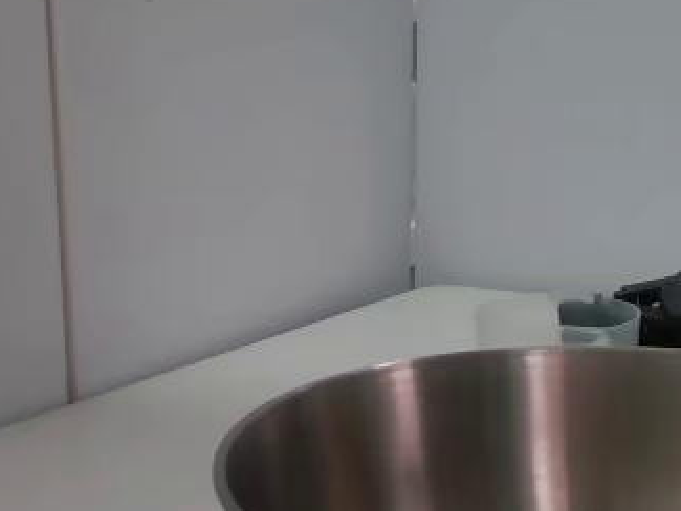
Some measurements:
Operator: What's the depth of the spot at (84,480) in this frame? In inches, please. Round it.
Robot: I'd say 22 in.
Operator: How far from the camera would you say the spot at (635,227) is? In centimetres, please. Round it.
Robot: It's 91 cm away.
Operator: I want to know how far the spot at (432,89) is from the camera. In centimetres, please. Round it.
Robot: Depth: 98 cm.
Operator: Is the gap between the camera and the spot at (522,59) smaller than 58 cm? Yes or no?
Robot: No
